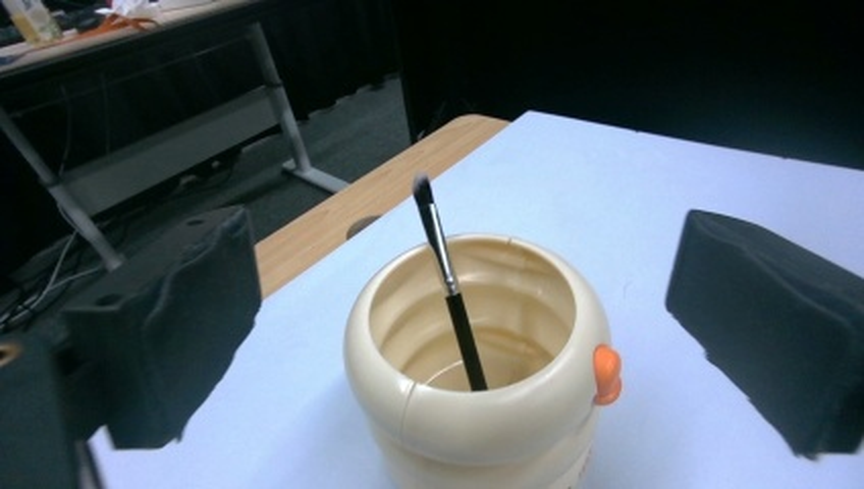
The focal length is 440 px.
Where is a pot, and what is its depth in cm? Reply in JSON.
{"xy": [479, 418], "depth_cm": 13.9}
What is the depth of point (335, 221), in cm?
43.3
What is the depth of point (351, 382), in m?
0.16
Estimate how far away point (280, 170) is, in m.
1.88
